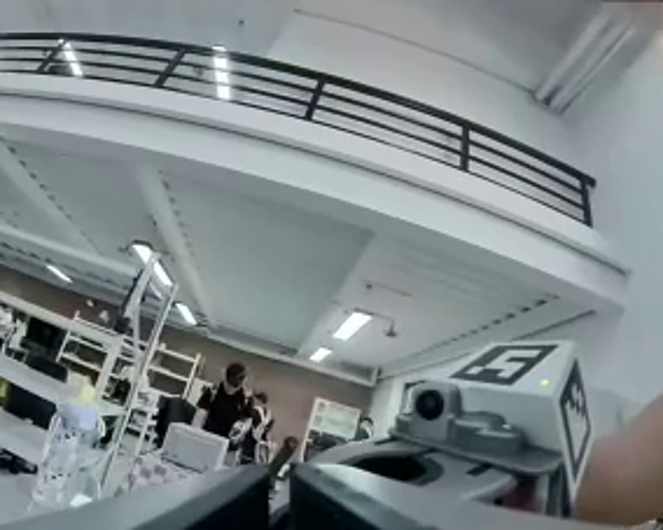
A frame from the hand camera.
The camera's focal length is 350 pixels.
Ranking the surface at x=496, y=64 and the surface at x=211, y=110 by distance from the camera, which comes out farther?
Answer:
the surface at x=496, y=64
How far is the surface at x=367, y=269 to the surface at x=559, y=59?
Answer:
3.36 metres
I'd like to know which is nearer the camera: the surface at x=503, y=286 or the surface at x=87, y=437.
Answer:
the surface at x=87, y=437
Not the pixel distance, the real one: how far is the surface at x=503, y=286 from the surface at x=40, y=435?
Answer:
4.01 metres
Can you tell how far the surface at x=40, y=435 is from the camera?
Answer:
1.79 metres
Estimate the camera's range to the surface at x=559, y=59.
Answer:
3.53 metres
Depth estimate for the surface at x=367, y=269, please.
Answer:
3.54 metres
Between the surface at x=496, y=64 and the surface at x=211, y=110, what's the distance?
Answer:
3.16 metres
